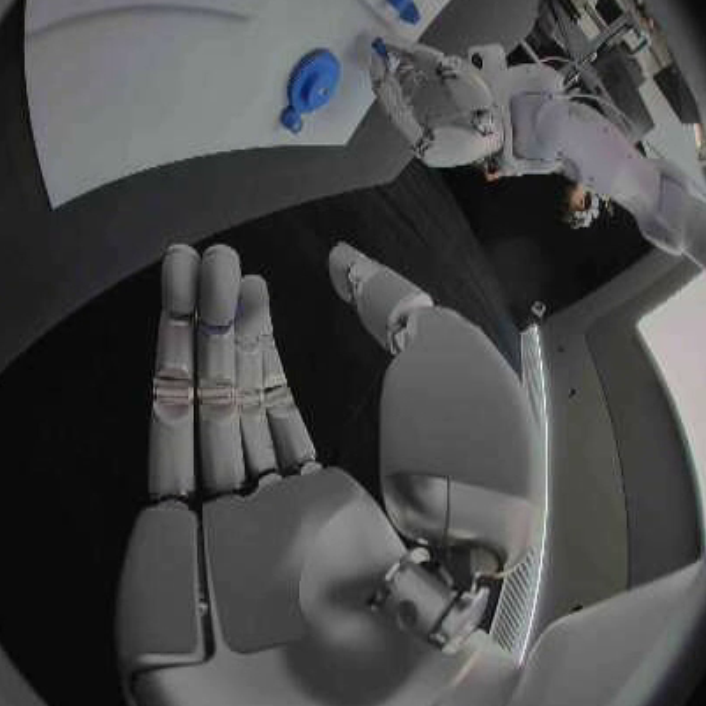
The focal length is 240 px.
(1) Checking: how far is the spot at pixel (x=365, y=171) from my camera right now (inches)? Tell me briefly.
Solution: Close to 20.1 in.
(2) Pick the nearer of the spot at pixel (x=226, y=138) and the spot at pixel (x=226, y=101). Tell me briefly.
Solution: Closer: the spot at pixel (x=226, y=101)
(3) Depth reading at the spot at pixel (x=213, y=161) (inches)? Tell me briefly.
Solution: 7.1 in.
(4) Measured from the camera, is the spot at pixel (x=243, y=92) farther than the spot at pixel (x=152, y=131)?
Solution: Yes
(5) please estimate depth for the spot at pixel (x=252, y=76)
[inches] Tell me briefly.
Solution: The spot at pixel (x=252, y=76) sits about 5.1 in away.
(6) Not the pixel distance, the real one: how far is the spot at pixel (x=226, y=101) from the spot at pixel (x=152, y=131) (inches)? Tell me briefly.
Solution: About 2.6 in.
